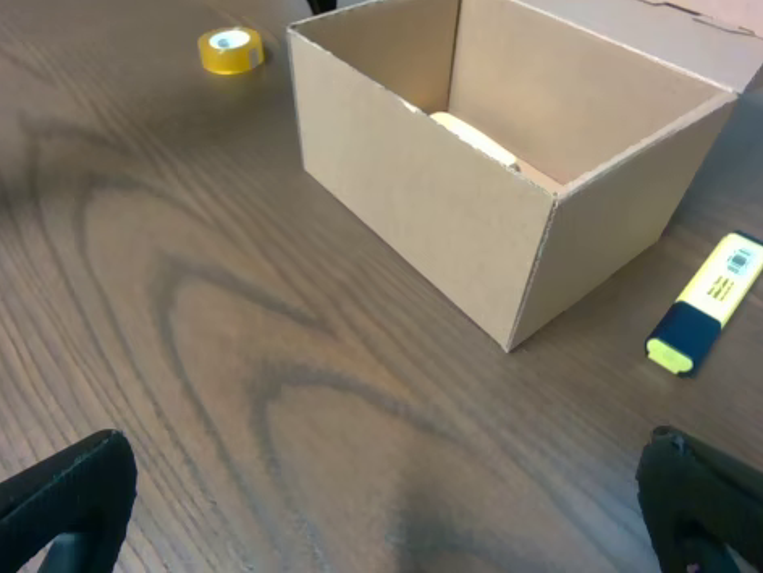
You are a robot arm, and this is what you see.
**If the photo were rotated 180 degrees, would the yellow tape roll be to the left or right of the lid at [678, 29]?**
right

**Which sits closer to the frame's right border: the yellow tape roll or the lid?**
the lid

